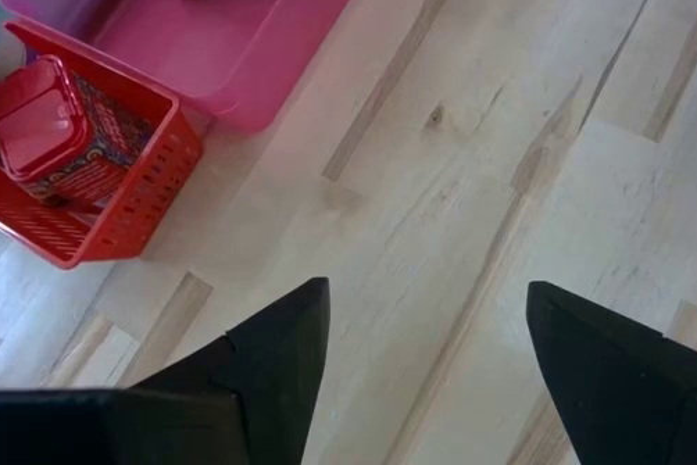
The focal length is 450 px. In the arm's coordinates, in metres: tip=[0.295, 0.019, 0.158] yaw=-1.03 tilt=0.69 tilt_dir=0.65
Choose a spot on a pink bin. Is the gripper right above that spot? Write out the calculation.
Pink bin: pixel (225, 47)
Spot straight below the gripper: (431, 341)
Gap right in the image ≈ -0.144 m
Gap up in the image ≈ 0.209 m
Image right, in the arm's axes = (cos(yaw), sin(yaw)) = (cos(-1.03), sin(-1.03)) = (0.515, -0.857)
Image up, in the arm's axes = (-sin(yaw), cos(yaw)) = (0.857, 0.515)
Move = gap right × image right + gap up × image up = -0.144 × (0.515, -0.857) + 0.209 × (0.857, 0.515) = (0.105, 0.231) m
Target = tip + move = (0.295, 0.019) + (0.105, 0.231) = (0.400, 0.250) m
Distance to move = √(0.105² + 0.231²) = 0.254 m
Lined up (within 0.02 m)? 0.254 ≥ 0.02, so no
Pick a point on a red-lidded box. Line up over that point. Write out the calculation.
Red-lidded box: pixel (71, 136)
Spot straight below the gripper: (431, 341)
Gap right in the image ≈ -0.180 m
Gap up in the image ≈ 0.096 m
Image right, in the arm's axes = (cos(yaw), sin(yaw)) = (cos(-1.03), sin(-1.03)) = (0.515, -0.857)
Image up, in the arm's axes = (-sin(yaw), cos(yaw)) = (0.857, 0.515)
Move = gap right × image right + gap up × image up = -0.180 × (0.515, -0.857) + 0.096 × (0.857, 0.515) = (-0.010, 0.204) m
Target = tip + move = (0.295, 0.019) + (-0.010, 0.204) = (0.285, 0.223) m
Distance to move = √((-0.010)² + 0.204²) = 0.204 m
Lined up before the move (within 0.02 m)? 0.204 ≥ 0.02, so no
